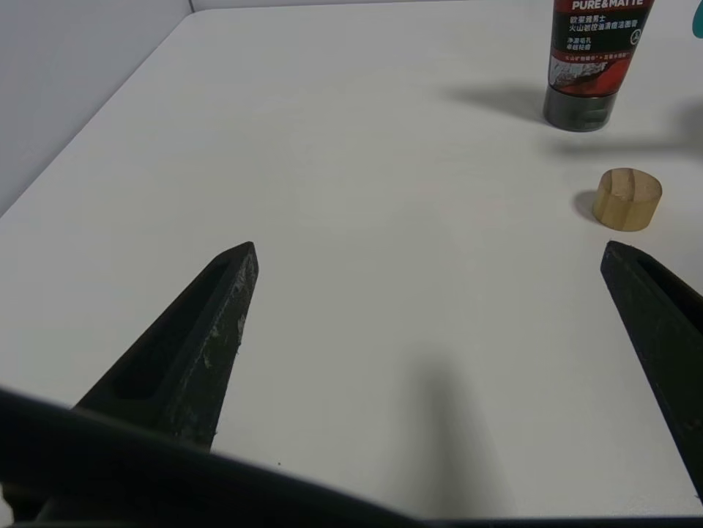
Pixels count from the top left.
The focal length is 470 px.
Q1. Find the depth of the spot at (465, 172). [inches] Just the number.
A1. 11.7

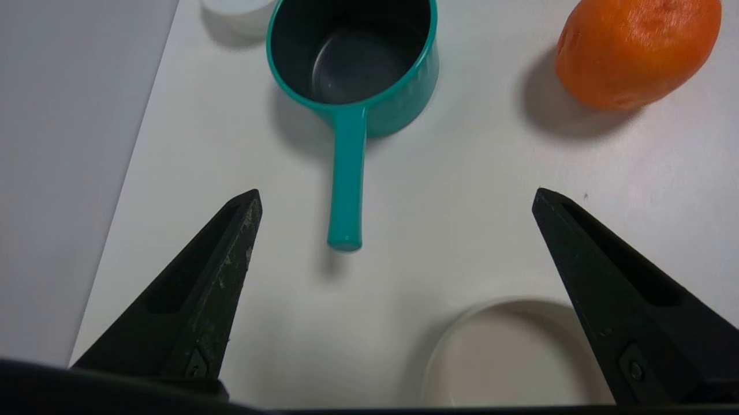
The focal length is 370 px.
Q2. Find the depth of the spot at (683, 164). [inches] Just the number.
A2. 8.9

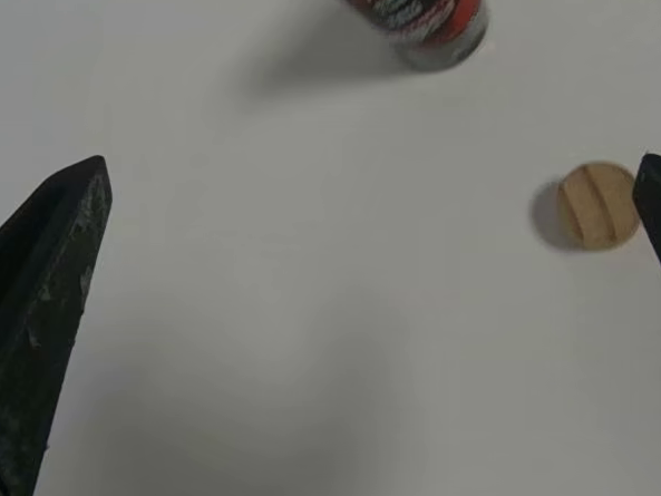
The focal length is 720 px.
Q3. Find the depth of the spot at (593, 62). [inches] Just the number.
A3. 12.0

